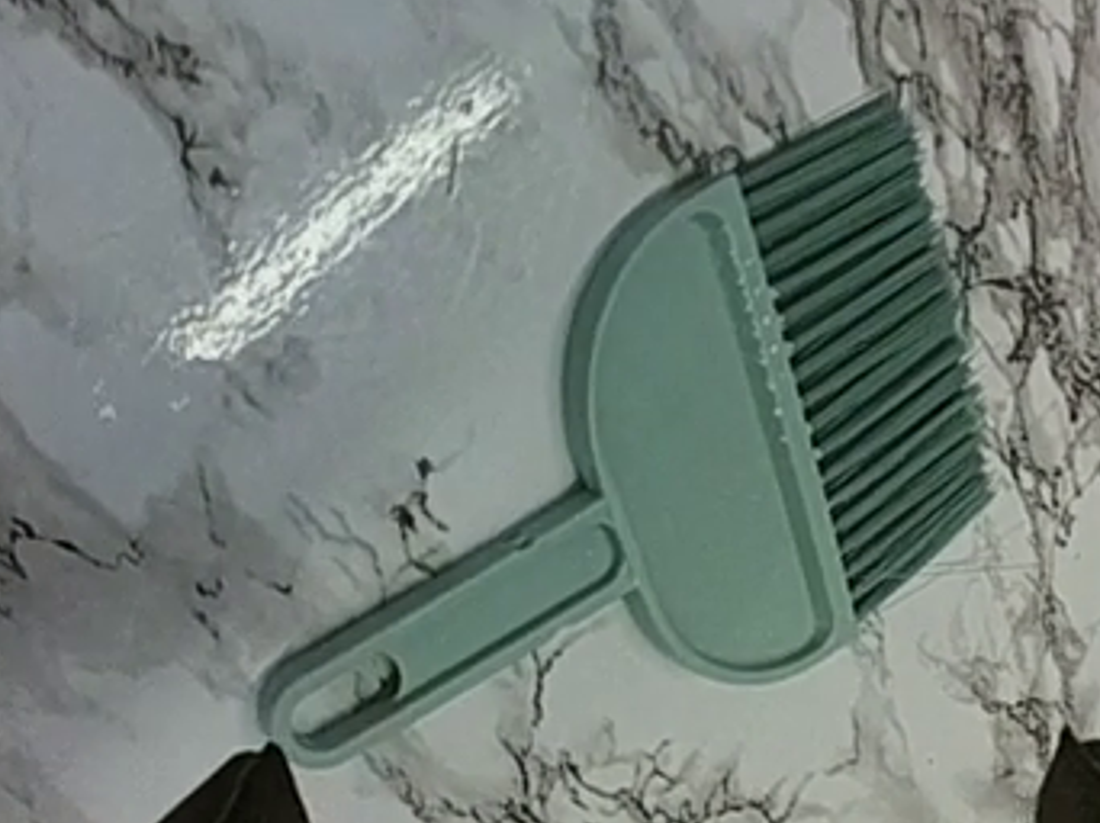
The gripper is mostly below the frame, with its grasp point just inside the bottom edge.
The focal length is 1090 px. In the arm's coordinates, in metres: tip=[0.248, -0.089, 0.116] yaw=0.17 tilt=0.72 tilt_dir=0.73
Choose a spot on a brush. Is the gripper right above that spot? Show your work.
Brush: at (754, 442)
Where the gripper would land: (302, 519)
Error right in the image ≈ 0.105 m
Error up in the image ≈ -0.001 m
Image right, in the arm's axes = (cos(yaw), sin(yaw)) = (cos(0.17), sin(0.17)) = (0.986, 0.169)
Image up, in the arm's axes = (-sin(yaw), cos(yaw)) = (-0.169, 0.986)
Move = error right × image right + error up × image up = 0.105 × (0.986, 0.169) + (-0.001) × (-0.169, 0.986) = (0.104, 0.017) m
Goal = tip + move = (0.248, -0.089) + (0.104, 0.017) = (0.352, -0.072) m
Distance to move = √(0.104² + 0.017²) = 0.105 m
Lined up (within 0.02 m)? 0.105 ≥ 0.02, so no
